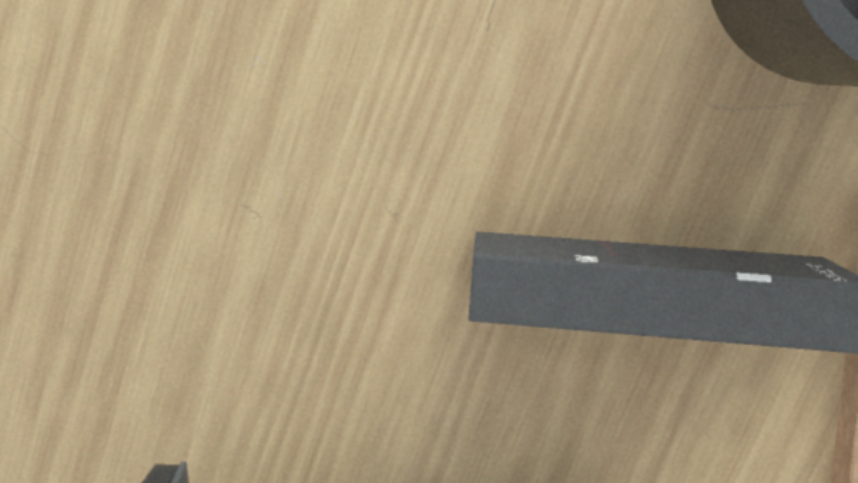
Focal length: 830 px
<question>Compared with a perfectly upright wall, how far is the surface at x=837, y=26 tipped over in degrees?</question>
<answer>~90°</answer>
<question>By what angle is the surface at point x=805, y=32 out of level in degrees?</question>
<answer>~90°</answer>
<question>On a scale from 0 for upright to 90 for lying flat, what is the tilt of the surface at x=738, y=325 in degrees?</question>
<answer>~90°</answer>
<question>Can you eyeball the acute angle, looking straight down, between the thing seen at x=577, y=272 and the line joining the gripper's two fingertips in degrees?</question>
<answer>~3°</answer>
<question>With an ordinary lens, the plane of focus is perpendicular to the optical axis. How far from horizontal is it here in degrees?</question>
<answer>~12°</answer>
